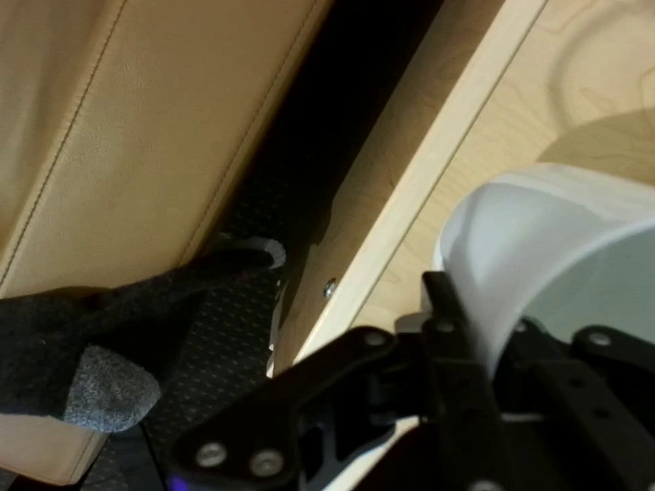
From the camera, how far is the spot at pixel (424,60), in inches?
approx. 14.4 in
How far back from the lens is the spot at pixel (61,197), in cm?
approx. 31.0 cm
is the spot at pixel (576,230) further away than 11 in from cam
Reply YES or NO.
NO
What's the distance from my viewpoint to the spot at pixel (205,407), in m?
approx. 1.145 m
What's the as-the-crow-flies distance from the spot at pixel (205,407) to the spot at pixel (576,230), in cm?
approx. 113.9 cm
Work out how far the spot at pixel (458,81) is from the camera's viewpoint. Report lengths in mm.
approx. 261 mm
